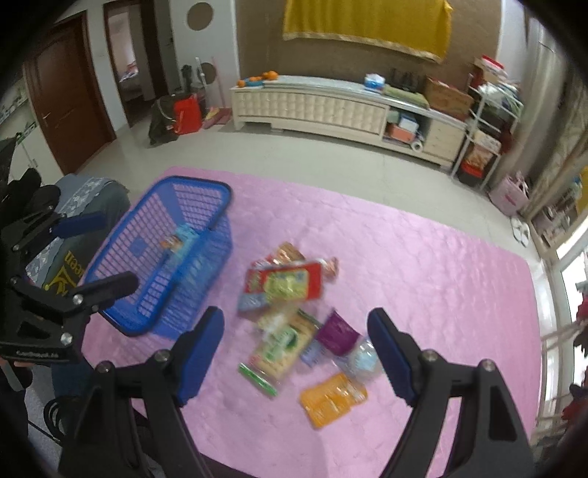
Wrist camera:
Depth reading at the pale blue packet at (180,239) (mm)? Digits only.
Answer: 384
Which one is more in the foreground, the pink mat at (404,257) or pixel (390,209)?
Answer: pink mat at (404,257)
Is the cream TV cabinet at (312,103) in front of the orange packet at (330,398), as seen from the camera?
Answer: no
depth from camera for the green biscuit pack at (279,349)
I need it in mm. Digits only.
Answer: 306
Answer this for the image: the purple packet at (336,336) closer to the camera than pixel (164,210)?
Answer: yes
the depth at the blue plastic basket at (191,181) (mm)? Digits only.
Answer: 347
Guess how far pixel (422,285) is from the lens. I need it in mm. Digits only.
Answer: 378
